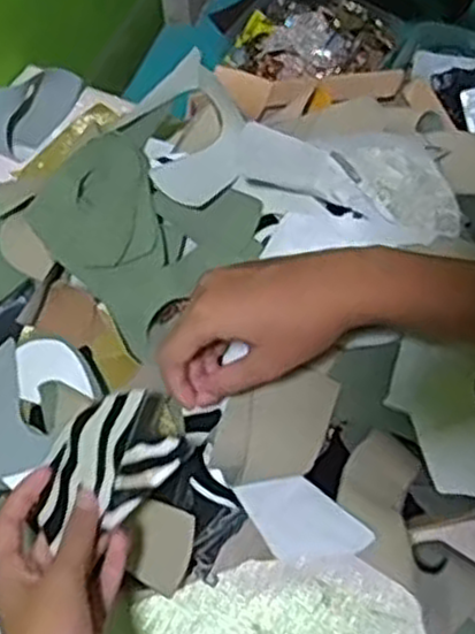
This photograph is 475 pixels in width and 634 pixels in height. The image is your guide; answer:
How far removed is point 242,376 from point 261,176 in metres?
0.161

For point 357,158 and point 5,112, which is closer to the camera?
point 357,158

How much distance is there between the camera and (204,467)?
1.886 ft

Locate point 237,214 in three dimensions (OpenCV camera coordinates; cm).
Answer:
(0.0, -7.3, 60.3)

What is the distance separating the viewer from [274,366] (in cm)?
48.2

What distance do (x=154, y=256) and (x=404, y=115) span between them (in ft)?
0.722

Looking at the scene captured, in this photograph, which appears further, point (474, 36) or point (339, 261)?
point (474, 36)

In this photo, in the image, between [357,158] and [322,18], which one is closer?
[357,158]

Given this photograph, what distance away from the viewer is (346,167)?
1.921ft

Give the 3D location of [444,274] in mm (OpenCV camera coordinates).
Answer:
(108, -23, 452)

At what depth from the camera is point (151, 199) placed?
61.3 cm

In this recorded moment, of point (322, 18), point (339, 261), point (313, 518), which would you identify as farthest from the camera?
point (322, 18)

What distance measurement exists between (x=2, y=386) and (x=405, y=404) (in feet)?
0.986

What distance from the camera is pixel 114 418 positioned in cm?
51.1

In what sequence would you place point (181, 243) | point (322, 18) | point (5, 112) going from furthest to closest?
point (322, 18), point (5, 112), point (181, 243)

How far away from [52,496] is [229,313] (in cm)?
16.0

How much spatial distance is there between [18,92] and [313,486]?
439mm

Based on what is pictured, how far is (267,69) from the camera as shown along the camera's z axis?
0.893 metres

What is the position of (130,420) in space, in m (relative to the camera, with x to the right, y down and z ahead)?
(-0.064, 0.061, 0.507)

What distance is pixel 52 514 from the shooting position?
0.512 metres

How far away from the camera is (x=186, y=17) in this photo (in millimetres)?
1002

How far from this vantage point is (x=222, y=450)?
55.9cm
